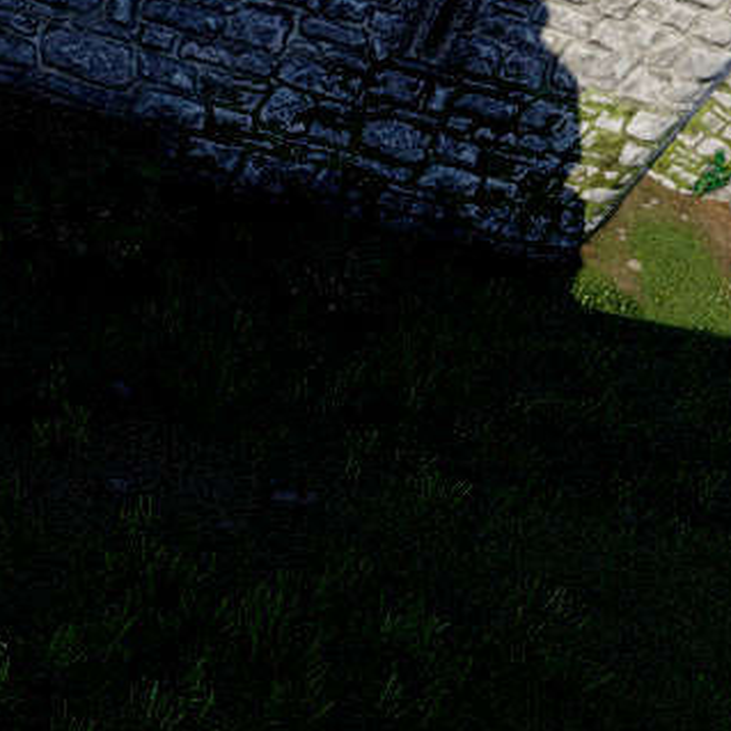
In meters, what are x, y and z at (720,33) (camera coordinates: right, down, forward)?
(5.49, -5.23, 11.39)

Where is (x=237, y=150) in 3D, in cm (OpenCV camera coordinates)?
(-218, -365, 1191)

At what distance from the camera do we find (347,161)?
488 inches

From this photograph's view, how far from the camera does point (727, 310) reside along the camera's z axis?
1672 cm

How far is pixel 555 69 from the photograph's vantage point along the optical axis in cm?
1151

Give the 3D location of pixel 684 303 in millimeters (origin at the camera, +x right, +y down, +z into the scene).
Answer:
(6807, -1432, 16181)

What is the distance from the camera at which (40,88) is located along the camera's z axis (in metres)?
10.6

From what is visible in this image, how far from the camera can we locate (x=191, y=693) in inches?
257

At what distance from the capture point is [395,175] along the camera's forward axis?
12.8 metres

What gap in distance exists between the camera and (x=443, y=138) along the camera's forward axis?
1229 centimetres

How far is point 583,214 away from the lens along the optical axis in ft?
46.4

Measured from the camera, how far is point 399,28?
10.6m
